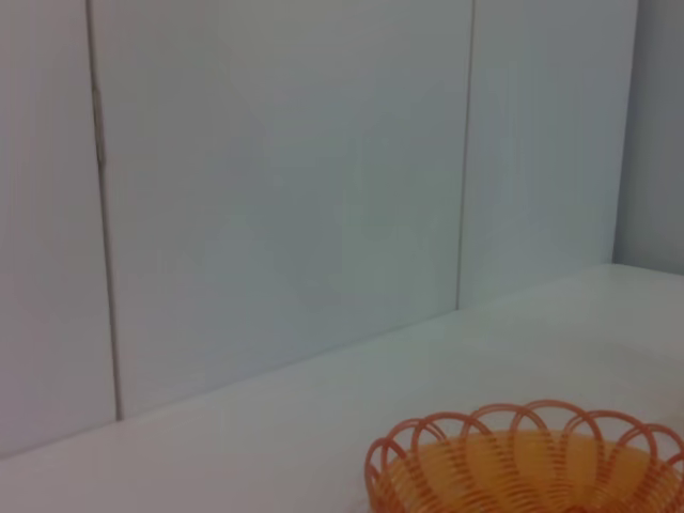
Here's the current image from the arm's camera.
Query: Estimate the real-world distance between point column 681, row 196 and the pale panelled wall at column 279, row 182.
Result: 0.635 m
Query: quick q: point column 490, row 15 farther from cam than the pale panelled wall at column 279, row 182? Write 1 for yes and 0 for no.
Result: 1
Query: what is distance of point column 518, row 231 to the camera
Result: 0.770 m
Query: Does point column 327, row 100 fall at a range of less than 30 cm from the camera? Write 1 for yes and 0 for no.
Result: 0
